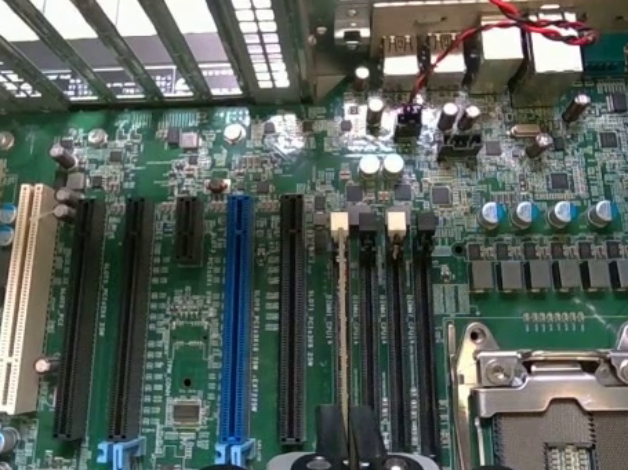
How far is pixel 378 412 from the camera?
0.646ft

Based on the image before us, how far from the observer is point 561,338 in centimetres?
20.0

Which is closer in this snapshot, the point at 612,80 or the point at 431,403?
the point at 431,403

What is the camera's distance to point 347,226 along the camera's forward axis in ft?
0.641

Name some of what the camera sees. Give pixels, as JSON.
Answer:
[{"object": "ram", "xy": [344, 309]}]

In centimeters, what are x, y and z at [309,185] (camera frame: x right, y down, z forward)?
(-0.2, -2.0, 22.0)

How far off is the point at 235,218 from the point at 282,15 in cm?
7.8

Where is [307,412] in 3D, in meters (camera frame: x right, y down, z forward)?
(-0.003, 0.065, 0.200)

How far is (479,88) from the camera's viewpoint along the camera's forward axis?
22.0 cm

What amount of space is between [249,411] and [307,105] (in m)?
0.124

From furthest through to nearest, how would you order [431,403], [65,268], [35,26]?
1. [65,268]
2. [431,403]
3. [35,26]

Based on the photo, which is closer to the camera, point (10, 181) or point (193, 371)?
point (193, 371)

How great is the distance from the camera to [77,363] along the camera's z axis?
20.5 cm

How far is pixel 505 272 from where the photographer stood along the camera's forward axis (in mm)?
202

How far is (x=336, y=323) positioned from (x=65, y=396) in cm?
10.5

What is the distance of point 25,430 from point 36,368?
1.01 inches

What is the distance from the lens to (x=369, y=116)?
0.719 feet

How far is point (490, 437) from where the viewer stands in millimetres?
192
